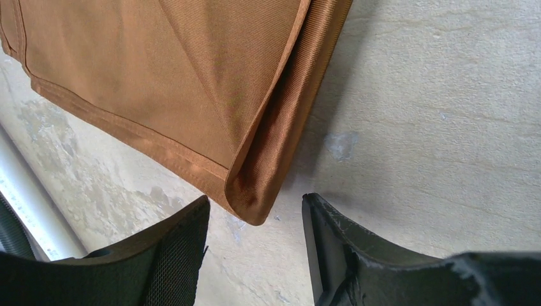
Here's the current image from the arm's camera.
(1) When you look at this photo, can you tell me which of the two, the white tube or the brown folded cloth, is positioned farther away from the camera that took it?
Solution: white tube
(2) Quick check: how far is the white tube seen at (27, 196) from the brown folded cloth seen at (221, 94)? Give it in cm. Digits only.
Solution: 27.9
